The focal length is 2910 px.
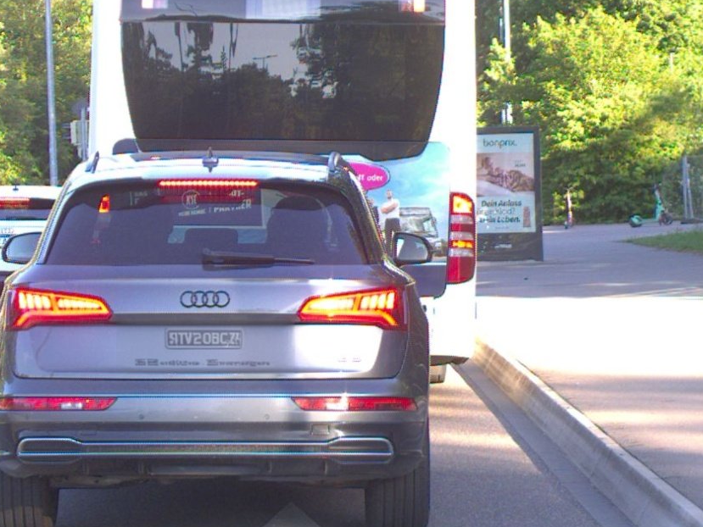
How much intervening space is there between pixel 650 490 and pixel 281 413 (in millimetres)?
2585

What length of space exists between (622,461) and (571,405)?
3319mm

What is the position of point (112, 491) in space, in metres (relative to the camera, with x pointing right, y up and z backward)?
(-1.01, -0.95, -12.23)

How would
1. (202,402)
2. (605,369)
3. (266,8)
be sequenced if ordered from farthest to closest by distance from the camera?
(605,369), (266,8), (202,402)

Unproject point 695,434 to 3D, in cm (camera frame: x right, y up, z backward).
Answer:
(182, -89, -1536)

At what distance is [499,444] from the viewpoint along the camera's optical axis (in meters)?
16.8

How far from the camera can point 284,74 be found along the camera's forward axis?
61.2ft

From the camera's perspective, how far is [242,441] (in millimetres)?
11554

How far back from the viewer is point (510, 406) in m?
19.5

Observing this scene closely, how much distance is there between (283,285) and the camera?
11.7m

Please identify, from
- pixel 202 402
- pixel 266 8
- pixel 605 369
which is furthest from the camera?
pixel 605 369

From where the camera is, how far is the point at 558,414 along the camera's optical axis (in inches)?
728

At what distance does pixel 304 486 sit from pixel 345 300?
0.86m

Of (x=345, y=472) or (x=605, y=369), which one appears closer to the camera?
(x=345, y=472)

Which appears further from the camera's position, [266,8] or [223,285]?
[266,8]

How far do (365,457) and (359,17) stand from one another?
24.4 ft

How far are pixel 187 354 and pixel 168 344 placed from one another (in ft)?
0.30

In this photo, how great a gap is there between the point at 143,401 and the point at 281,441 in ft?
1.87

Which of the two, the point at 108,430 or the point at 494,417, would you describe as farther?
the point at 494,417

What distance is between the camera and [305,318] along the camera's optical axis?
11666mm

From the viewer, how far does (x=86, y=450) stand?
38.0 ft

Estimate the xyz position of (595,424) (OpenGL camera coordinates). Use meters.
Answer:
(1.39, -0.91, -16.61)

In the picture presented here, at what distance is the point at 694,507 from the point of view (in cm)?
1222
